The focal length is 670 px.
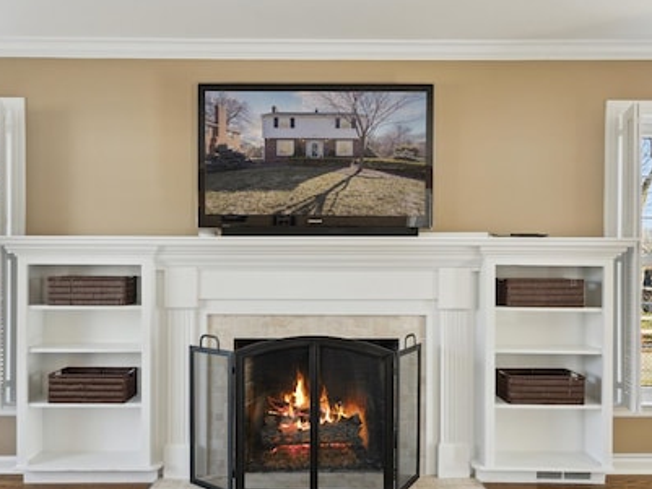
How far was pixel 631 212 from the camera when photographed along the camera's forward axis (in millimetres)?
3642

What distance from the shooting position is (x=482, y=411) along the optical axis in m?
3.54

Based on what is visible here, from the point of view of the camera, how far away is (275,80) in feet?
12.4

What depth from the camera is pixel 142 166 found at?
12.4ft

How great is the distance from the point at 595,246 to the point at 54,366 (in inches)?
116

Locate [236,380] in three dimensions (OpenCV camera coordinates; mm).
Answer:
(-434, 663, 3238)

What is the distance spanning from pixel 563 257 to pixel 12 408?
3018 millimetres

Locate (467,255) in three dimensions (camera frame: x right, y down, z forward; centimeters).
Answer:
(74, 6, 354)

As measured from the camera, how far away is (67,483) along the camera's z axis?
11.4ft

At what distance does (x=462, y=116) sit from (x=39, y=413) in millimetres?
2835

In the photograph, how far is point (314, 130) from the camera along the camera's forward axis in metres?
3.70

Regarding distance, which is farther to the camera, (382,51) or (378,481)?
(382,51)

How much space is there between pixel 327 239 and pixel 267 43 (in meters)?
1.17

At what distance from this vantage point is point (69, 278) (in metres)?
3.45

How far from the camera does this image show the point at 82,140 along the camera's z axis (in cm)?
376

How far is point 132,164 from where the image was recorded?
3.78 m

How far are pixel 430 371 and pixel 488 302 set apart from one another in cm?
49

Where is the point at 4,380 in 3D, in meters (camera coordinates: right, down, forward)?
(-1.72, 0.73, 3.55)

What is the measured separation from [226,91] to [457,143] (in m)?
1.31
